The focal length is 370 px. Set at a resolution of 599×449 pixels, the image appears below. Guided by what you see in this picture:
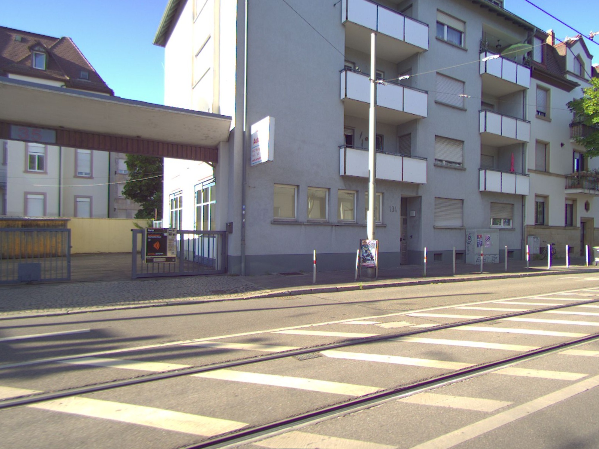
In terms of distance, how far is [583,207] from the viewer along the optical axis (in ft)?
82.4

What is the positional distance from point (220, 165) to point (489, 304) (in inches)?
350

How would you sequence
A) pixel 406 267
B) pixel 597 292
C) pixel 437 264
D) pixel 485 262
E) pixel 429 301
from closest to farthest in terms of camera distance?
pixel 429 301
pixel 597 292
pixel 406 267
pixel 437 264
pixel 485 262

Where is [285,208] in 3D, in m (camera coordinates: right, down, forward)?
(-0.79, -0.83, 19.65)

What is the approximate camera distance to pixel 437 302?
8.11 m

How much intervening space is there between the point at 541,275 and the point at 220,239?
11.7 m

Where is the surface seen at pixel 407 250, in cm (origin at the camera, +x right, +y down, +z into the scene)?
(504, 118, 1734)

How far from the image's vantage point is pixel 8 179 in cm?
2749

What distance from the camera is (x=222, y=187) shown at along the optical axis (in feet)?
41.1

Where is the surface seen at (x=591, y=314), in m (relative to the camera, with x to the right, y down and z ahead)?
(5.41, 1.60, 6.93)

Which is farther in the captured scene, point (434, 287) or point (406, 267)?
point (406, 267)

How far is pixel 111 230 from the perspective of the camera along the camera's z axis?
23498mm

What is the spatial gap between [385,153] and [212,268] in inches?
323

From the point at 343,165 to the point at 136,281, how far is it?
8245 mm

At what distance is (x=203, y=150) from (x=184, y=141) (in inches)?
27.9

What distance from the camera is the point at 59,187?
29.0 meters

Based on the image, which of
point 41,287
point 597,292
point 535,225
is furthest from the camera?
point 535,225

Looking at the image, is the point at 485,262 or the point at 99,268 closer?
the point at 99,268

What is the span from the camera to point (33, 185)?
28.2m

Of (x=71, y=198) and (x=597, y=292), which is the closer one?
(x=597, y=292)

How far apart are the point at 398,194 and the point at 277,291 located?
31.6 ft

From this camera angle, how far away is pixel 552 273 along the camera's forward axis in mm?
14750

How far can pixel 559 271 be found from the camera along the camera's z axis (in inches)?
617
